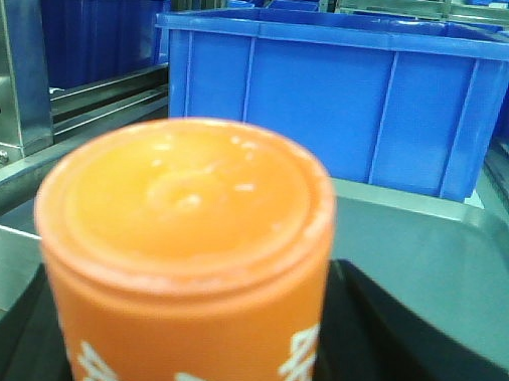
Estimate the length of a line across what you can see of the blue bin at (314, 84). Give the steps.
Actual size ≈ 32.8 cm
Edges: (170, 57), (495, 119)
Apparent size = √((495 - 170)² + (119 - 57)²) = 331 px
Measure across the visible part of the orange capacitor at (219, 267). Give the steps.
Actual size ≈ 4.2 cm
Edges: (46, 267), (327, 267)
Apparent size = 327 - 46 = 281 px
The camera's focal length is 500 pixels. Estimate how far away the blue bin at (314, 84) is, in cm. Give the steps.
Distance from the camera = focal length · actual size / apparent size = 500 · 32.8 / 331 = 49.5 cm
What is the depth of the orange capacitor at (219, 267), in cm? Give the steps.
Distance from the camera = focal length · actual size / apparent size = 500 · 4.2 / 281 = 7.5 cm
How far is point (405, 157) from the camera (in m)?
0.506
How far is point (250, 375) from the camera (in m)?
0.071
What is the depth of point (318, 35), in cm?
47.6
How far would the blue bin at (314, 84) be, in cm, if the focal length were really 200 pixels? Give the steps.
Distance from the camera = focal length · actual size / apparent size = 200 · 32.8 / 331 = 19.8 cm
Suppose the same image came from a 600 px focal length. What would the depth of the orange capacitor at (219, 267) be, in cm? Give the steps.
Distance from the camera = focal length · actual size / apparent size = 600 · 4.2 / 281 = 9.0 cm
